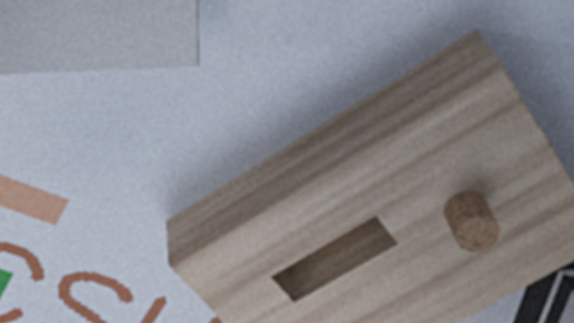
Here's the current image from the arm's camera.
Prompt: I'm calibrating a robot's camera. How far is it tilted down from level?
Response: 55°

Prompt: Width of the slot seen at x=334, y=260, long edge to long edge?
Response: 1.1 centimeters

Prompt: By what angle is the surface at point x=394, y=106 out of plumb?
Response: 0°

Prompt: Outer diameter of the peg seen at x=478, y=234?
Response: 1.0 centimeters

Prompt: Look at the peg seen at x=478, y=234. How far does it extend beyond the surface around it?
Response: 1.0 centimeters

